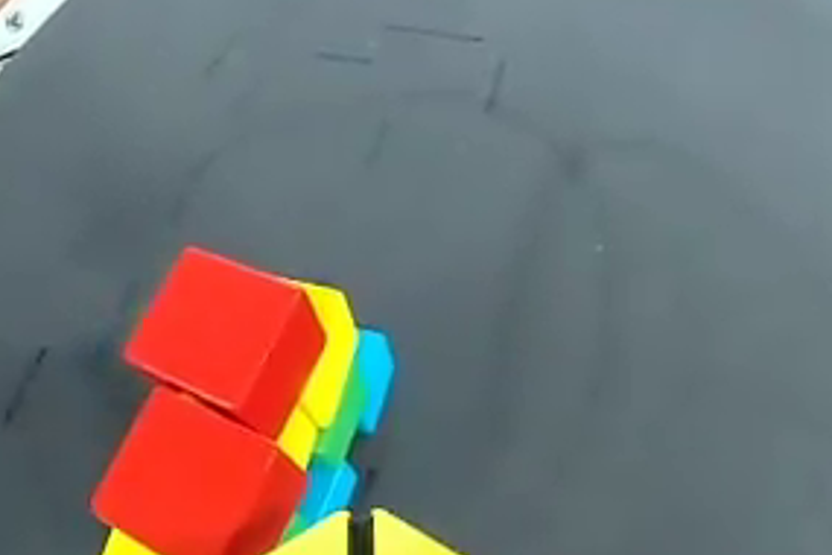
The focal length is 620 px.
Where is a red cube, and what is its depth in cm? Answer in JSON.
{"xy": [229, 331], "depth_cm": 12.7}
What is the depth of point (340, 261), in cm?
26.9
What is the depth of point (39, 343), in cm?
26.8
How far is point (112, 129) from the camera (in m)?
0.33
